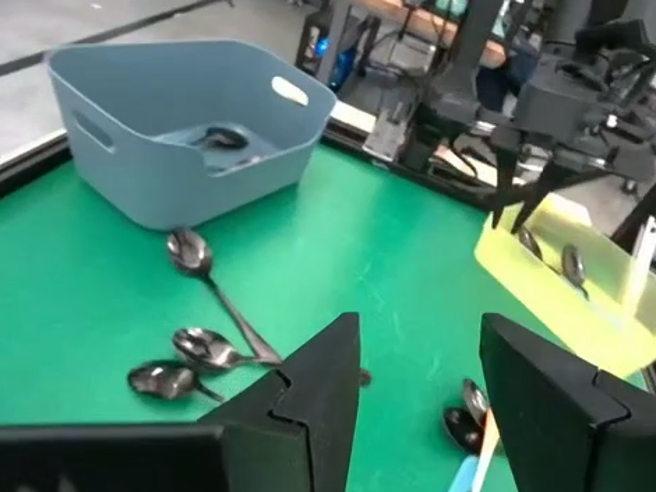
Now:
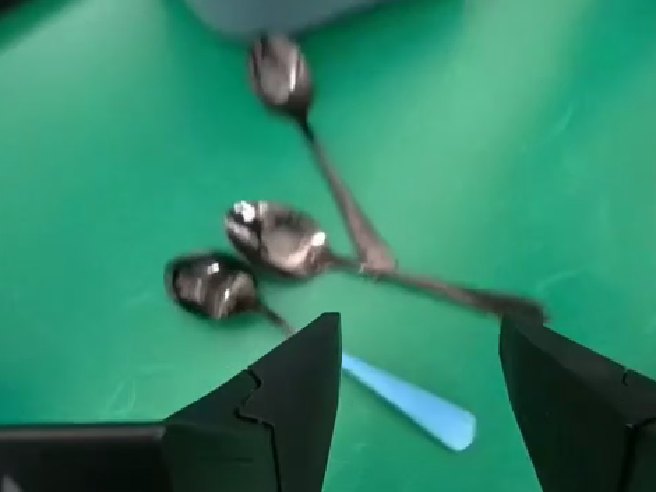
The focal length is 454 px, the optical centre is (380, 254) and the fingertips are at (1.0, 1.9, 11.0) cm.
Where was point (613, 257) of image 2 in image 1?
[405, 341]
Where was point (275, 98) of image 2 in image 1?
[191, 265]
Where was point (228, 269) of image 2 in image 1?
[172, 369]
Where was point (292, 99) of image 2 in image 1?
[202, 265]
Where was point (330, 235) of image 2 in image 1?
[236, 345]
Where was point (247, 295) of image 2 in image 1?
[189, 383]
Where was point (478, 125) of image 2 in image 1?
[317, 274]
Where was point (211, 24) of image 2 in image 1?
[138, 221]
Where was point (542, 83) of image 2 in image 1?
[352, 248]
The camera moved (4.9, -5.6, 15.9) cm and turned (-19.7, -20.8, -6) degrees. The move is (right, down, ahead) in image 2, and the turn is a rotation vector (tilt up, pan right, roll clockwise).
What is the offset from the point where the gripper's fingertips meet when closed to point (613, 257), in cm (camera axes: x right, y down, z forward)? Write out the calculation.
In image 1: (405, 341)
Lens distortion: small
Corrected for the turn = (405, 341) rotated by (19.7, 20.8, 6) degrees = (580, 194)
Parallax in y = 194 - 257 = -63 px
Pixels from centre = 194 - 254 = -60 px
Depth = (focal length * move down - pixels from centre * move ahead) / parallax = (454 * (-5.6) - (-60) * 15.9) / (-63) = (-2542.4 - (-954)) / (-63) = -1588.4 / (-63) = 25.2 cm
Right of the camera ~ 13.1 cm
Down from the camera ~ 0.2 cm
Offset = (right, down, depth) - fingertips = (13.1, 0.2, 25.2) - (1.0, 1.9, 11.0) = (12.1, -1.7, 14.2) cm
Between the fingers? no
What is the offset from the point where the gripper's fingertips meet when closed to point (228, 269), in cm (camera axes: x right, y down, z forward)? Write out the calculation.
In image 1: (172, 369)
Lens distortion: small
Corrected for the turn = (172, 369) rotated by (19.7, 20.8, 6) degrees = (351, 194)
Parallax in x = 351 - 228 = 123 px
Pixels from centre = 351 - 380 = -29 px
Depth = (focal length * move right - pixels from centre * move ahead) / parallax = (454 * 4.9 - (-29) * 15.9) / 123 = (2224.6 - (-461.1)) / 123 = 2685.7 / 123 = 21.8 cm
Right of the camera = (x - centre x) * depth / focal length = (228 - 380) * 21.8 / 454 = -7.3 cm
Down from the camera = (y - centre y) * depth / focal length = (269 - 254) * 21.8 / 454 = 0.7 cm
Offset = (right, down, depth) - fingertips = (-7.3, 0.7, 21.8) - (1.0, 1.9, 11.0) = (-8.3, -1.2, 10.8) cm
Between the fingers? no
